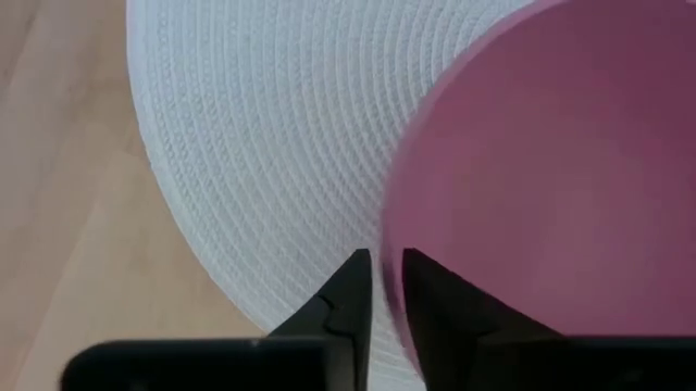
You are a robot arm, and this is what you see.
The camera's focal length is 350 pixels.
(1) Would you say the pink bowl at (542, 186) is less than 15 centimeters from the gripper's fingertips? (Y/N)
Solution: Y
